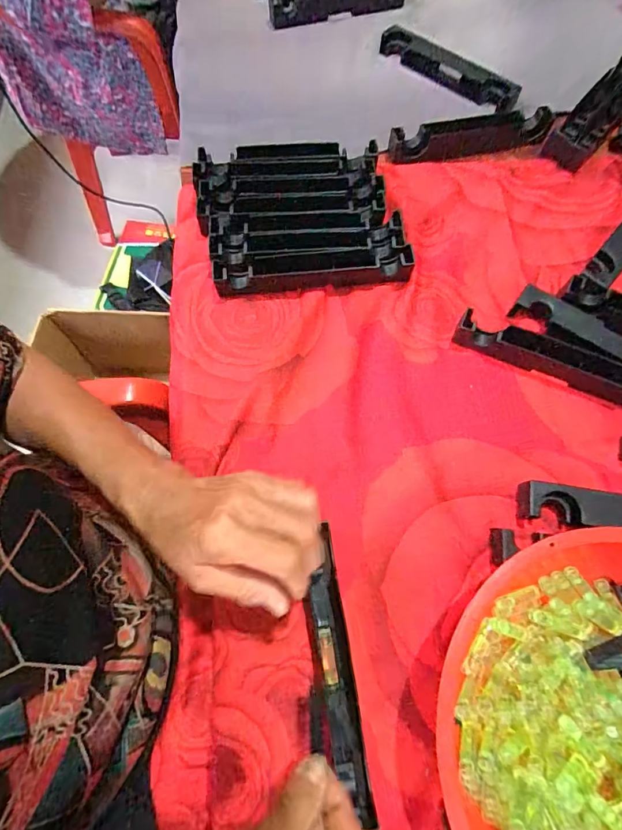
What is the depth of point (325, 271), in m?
0.41
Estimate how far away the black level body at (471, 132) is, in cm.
49.9
